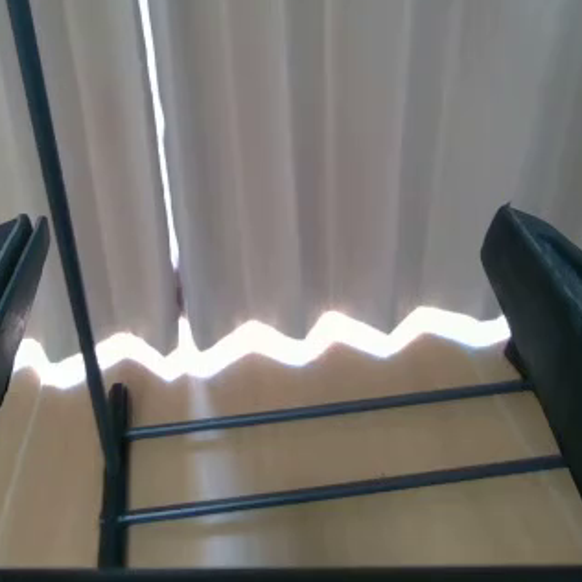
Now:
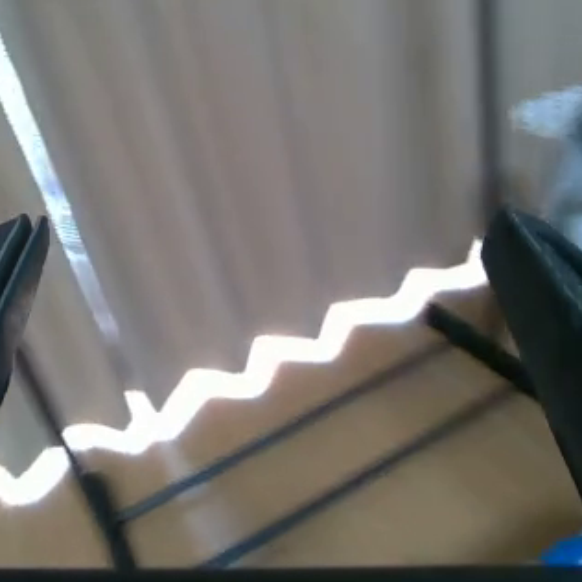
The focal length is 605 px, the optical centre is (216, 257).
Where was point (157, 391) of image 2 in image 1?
[206, 331]
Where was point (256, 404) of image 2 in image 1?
[295, 373]
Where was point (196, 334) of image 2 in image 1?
[262, 288]
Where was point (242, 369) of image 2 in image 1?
[301, 336]
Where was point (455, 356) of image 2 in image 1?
[527, 403]
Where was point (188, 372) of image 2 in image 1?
[248, 322]
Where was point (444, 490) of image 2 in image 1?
[457, 532]
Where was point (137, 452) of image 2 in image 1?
[168, 378]
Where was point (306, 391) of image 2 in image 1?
[351, 379]
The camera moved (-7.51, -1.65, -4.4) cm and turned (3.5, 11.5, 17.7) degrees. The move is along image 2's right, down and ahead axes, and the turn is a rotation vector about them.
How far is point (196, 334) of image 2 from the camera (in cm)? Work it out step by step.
Match in image 1: (262, 288)
Lens distortion: small
Corrected for the turn = (262, 288) rotated by (-3.5, -11.5, -17.7) degrees = (155, 328)
Shift in x = 155 − 196 = -41 px
Pixels from centre = 155 − 216 = -61 px
Depth = (focal length × move right − pixels from centre × move ahead) ÷ shift = (605 × (-7.51) − (-61) × (-4.4)) ÷ (-41) = (-4543.55 − 268.4) ÷ (-41) = -4811.95 ÷ (-41) = 117.4 cm
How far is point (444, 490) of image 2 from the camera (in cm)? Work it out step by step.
Match in image 1: (457, 532)
Lens distortion: small
Corrected for the turn = (457, 532) rotated by (-3.5, -11.5, -17.7) degrees = (404, 491)
Shift in x = 404 − 444 = -40 px
Pixels from centre = 404 − 216 = 188 px
Depth = (focal length × move right − pixels from centre × move ahead) ÷ shift = (605 × (-7.51) − 188 × (-4.4)) ÷ (-40) = (-4543.55 − (-827.2)) ÷ (-40) = -3716.35 ÷ (-40) = 92.9 cm
